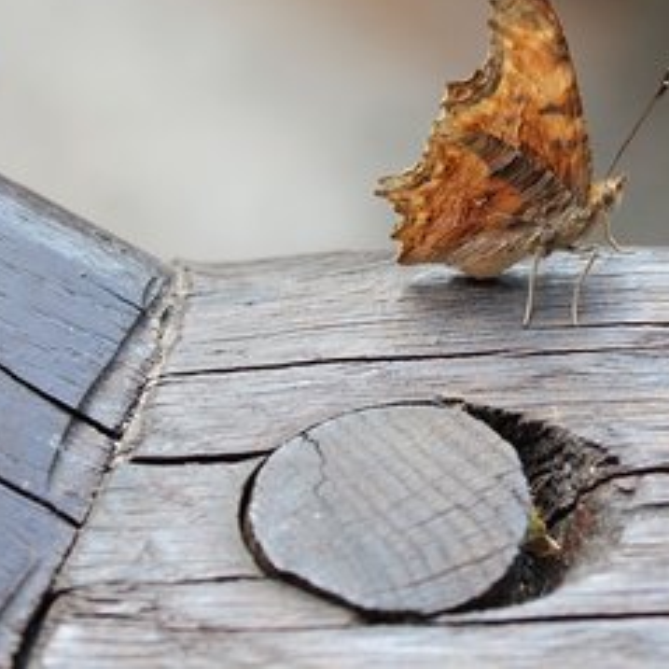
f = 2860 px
Input: Does the width of the round knot in wood at (393, 510) exceed 0.038 m? Format: JSON
Output: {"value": false}
Input: Give the depth of the round knot in wood at (393, 510) relative to the camera. Use meters. Format: JSON
Output: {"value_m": 0.262}
